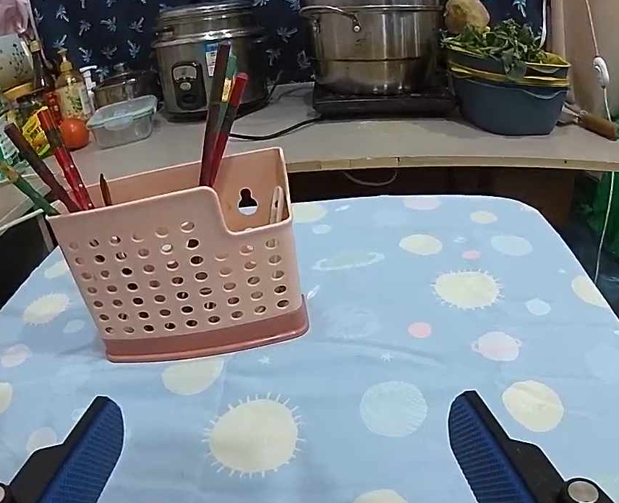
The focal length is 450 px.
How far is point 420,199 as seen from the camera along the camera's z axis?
1.898 ft

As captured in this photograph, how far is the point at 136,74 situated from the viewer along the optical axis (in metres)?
1.05

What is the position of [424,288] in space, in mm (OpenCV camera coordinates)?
(108, 34, 410)

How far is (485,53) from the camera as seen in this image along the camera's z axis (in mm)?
653

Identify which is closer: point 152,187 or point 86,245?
point 86,245

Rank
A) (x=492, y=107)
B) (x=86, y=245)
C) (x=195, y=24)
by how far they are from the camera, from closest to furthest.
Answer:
(x=86, y=245) → (x=492, y=107) → (x=195, y=24)

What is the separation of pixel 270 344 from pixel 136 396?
119mm

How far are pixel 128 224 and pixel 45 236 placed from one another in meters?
0.54

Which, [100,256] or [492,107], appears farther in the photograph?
[492,107]

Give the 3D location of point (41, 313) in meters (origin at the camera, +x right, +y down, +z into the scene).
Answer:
(-0.303, 0.067, 0.440)

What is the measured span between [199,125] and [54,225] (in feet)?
2.16

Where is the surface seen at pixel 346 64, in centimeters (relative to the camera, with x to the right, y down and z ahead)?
(7.1, -35.5, 79.6)

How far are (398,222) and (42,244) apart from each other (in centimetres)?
61.7

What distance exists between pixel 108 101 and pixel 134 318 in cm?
90.4

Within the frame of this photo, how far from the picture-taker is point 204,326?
352mm

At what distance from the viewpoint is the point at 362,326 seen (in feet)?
1.22

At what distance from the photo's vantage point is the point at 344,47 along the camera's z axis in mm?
774

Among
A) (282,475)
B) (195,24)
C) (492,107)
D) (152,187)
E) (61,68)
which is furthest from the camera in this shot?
(61,68)

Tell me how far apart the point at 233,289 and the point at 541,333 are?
0.26m

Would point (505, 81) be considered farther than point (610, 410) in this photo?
Yes

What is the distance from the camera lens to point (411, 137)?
2.386 feet

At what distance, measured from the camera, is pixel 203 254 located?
320 millimetres

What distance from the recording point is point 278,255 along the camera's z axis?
1.104 ft
